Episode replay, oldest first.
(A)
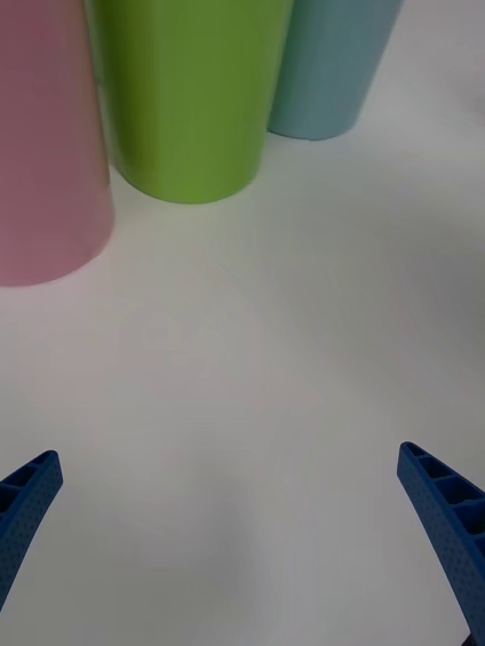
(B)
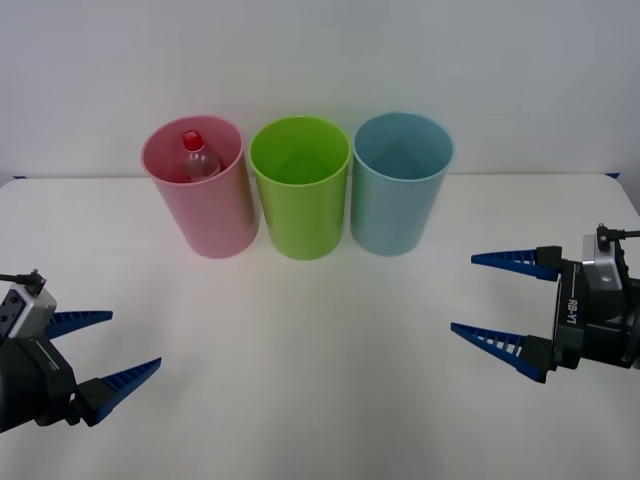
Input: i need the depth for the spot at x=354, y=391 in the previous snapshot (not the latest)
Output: About 34.2 centimeters.
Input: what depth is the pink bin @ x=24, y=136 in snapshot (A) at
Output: About 26.5 centimeters.
